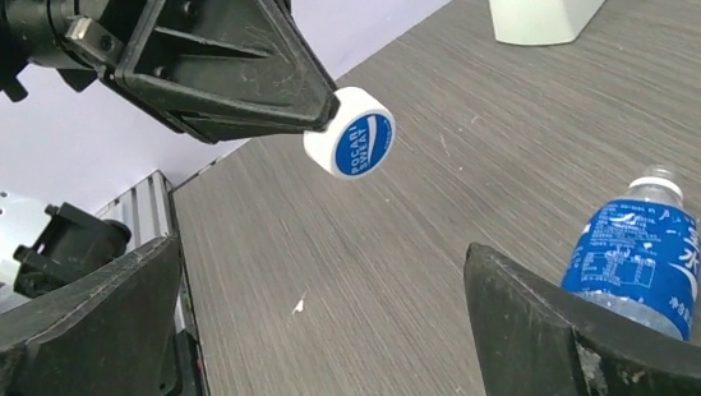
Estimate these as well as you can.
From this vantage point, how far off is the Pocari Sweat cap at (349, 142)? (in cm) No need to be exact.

19

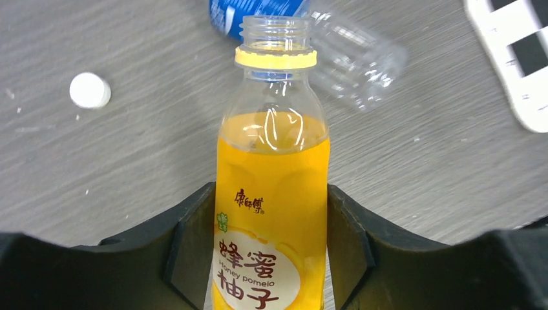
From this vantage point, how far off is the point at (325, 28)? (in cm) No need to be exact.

28

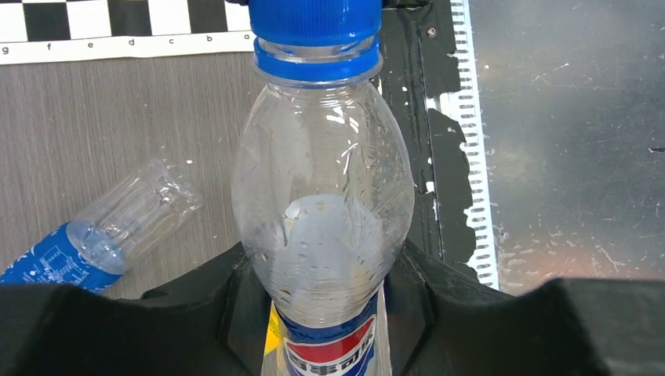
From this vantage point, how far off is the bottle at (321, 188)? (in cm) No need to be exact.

8

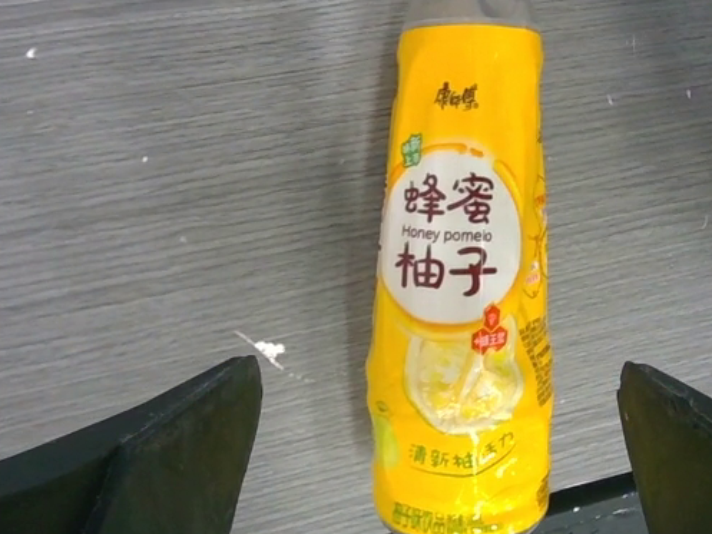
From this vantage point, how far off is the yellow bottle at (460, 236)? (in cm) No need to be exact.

19

